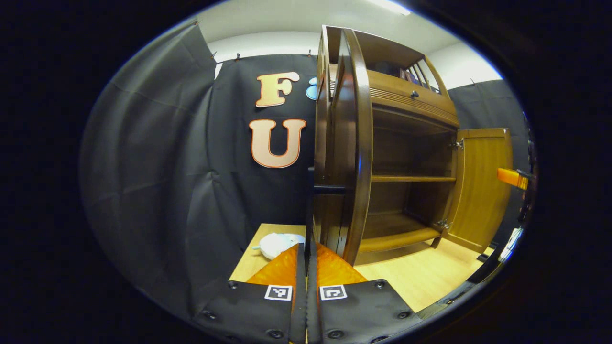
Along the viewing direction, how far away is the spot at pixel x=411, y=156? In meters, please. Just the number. 0.633
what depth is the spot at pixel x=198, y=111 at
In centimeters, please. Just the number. 64.1
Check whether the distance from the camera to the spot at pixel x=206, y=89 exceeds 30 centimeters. Yes
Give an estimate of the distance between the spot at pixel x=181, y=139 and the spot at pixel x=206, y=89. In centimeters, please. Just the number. 39.8
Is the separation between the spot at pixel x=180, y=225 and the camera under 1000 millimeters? Yes
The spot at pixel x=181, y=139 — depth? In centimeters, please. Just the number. 56.9
